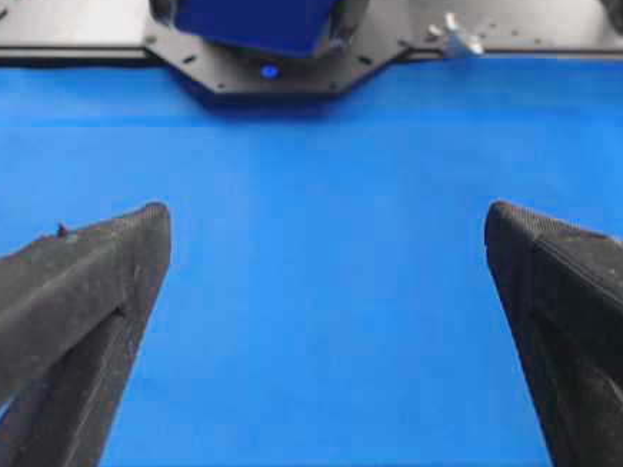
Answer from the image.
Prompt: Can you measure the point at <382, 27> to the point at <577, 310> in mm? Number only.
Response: 590

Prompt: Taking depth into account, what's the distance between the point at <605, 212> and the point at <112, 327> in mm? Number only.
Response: 508

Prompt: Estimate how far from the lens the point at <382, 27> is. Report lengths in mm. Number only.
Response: 686

